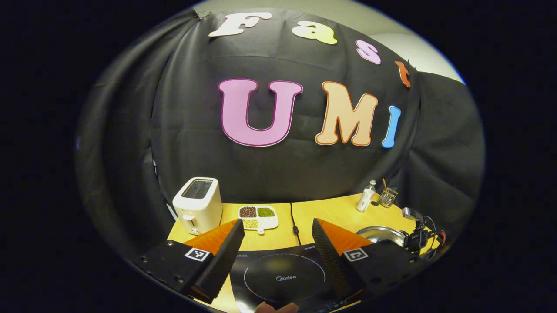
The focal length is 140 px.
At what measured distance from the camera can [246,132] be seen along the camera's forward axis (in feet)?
1.65

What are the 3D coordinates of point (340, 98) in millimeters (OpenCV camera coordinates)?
(249, -280, 479)

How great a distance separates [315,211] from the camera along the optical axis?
578 millimetres

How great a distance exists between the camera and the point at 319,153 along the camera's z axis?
571 millimetres

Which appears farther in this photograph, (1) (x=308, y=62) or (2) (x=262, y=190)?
(2) (x=262, y=190)

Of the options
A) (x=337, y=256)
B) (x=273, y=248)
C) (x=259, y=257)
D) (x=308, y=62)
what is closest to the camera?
(x=337, y=256)

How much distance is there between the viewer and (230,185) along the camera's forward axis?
1.904 feet

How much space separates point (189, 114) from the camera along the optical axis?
441 mm

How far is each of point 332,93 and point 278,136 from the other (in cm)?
29.8

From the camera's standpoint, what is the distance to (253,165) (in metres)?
0.56

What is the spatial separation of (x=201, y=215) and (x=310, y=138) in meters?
0.50

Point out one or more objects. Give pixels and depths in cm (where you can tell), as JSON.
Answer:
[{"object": "cooktop", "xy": [283, 276]}, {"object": "white toaster", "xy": [198, 204], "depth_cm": 33.0}, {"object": "power cord", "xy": [296, 231]}, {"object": "small bottle", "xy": [365, 195], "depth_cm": 53.6}, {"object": "glass holder", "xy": [387, 198]}]

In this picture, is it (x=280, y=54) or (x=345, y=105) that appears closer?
(x=280, y=54)

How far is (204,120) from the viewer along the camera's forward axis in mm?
461

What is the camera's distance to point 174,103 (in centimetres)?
40.4

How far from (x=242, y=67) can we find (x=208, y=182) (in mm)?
512

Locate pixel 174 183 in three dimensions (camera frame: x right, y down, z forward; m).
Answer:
(-0.501, 0.131, 0.519)

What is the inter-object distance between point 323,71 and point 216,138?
20.93 inches
